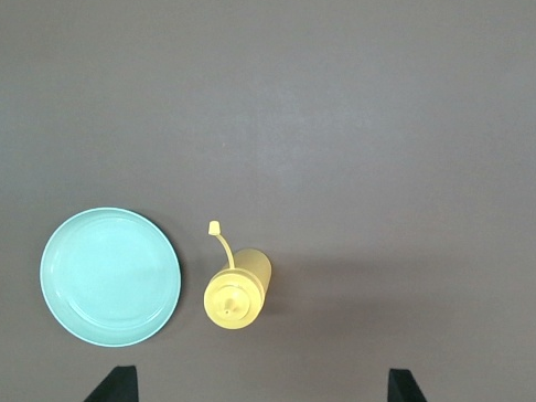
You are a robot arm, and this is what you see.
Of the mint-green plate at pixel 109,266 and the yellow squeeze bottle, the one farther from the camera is the mint-green plate.
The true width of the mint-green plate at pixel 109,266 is 19.6 cm.
